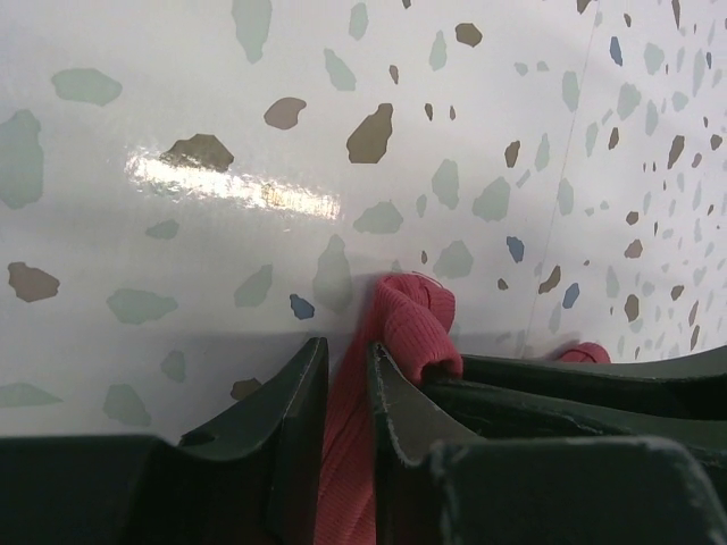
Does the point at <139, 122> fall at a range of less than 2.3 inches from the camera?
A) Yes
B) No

B

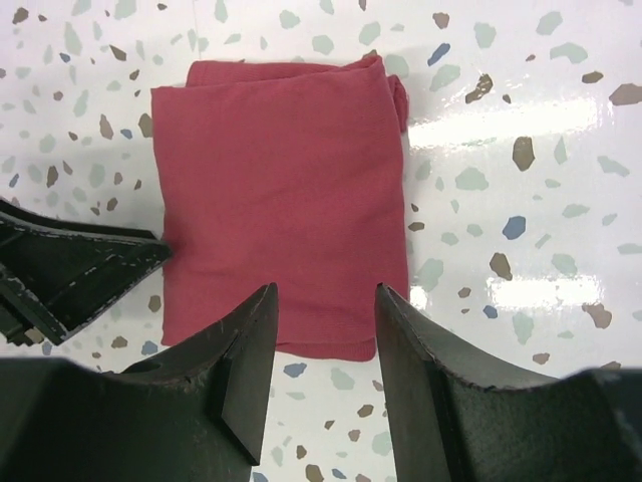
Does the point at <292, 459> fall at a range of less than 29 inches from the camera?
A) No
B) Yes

B

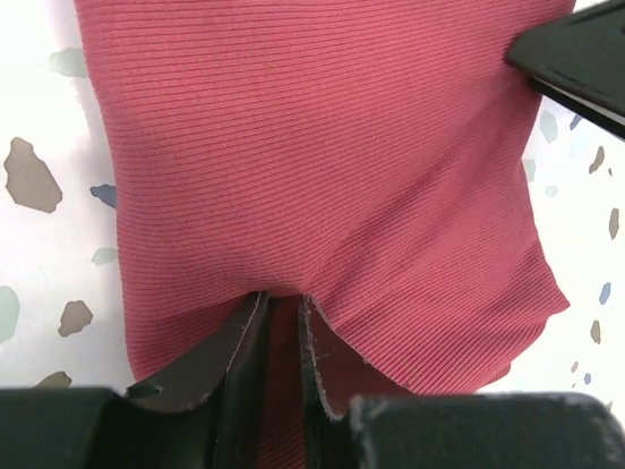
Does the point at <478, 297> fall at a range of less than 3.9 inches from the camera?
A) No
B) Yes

A

